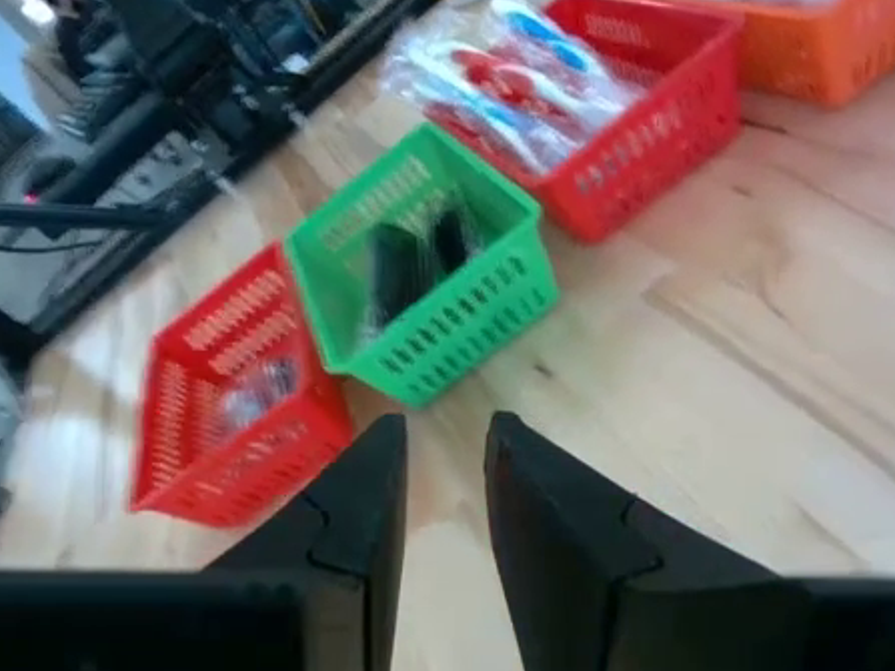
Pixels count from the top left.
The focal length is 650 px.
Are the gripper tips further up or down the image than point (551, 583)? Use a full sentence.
The gripper tips are further up in the image.
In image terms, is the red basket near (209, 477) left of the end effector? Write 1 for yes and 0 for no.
1
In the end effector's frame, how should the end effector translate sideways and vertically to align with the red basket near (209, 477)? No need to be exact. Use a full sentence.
To line the gripper up with the red basket near (209, 477) in its own frame, it should move 10 centimetres to the left and 12 centimetres down.
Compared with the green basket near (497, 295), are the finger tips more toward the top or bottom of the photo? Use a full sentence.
The finger tips are closer to the bottom edge than the green basket near (497, 295).
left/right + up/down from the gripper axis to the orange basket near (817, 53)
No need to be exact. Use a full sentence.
Aligning the claw with the orange basket near (817, 53) in gripper coordinates takes 16 centimetres to the right and 7 centimetres up.
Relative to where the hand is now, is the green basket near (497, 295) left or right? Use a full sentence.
With the gripper as reference, the green basket near (497, 295) sits to the right.
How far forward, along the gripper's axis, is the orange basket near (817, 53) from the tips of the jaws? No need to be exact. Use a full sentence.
Along the gripper's pointing direction, the orange basket near (817, 53) lies ahead of the fingertips by 18 centimetres.
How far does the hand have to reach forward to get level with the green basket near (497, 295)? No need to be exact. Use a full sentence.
Only counting the approach direction, the green basket near (497, 295) is forward of the fingertip plane by 18 centimetres.
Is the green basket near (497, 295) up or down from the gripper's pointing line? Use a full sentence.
In the gripper frame, pointing straight at the green basket near (497, 295) requires the gripper to move down.
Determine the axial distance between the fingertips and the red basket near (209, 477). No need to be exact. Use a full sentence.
Only counting the approach direction, the red basket near (209, 477) is forward of the fingertip plane by 17 centimetres.
